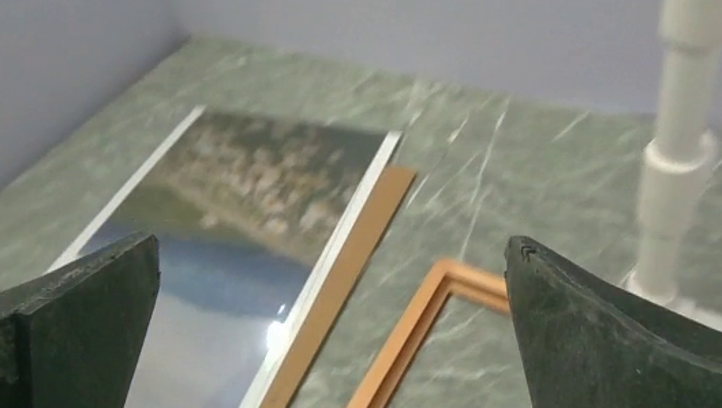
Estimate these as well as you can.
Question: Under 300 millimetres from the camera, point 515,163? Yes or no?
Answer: No.

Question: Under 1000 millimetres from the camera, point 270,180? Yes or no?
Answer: Yes.

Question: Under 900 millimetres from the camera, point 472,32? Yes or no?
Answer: Yes.

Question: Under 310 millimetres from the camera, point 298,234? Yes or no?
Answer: No.

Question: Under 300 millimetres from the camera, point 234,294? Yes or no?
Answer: No.

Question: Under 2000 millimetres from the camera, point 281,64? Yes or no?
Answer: Yes.

